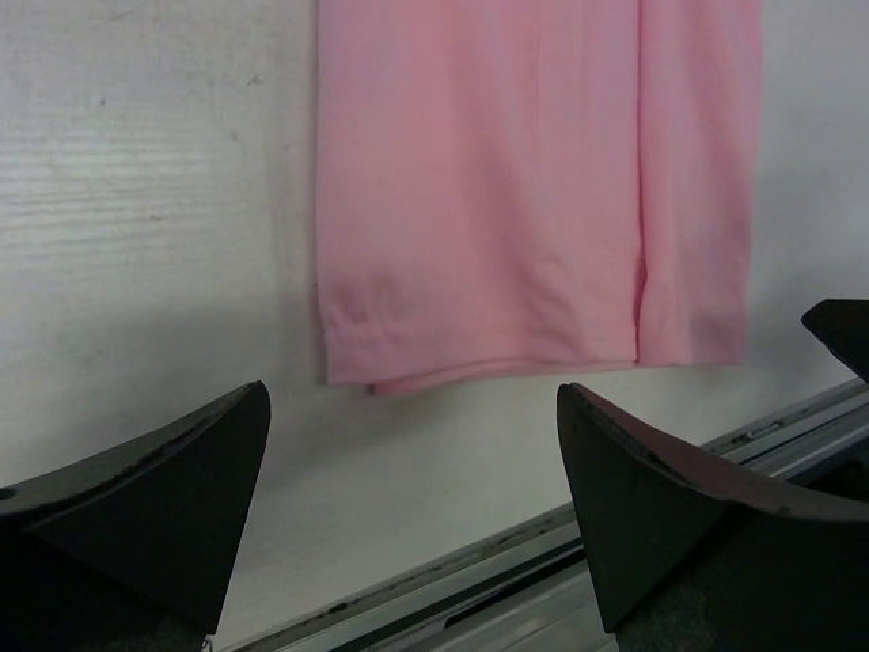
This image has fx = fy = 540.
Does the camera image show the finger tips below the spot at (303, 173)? yes
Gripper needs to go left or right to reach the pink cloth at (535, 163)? right
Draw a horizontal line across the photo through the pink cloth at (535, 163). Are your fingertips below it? yes
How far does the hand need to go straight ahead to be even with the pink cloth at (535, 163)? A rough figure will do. 12 cm
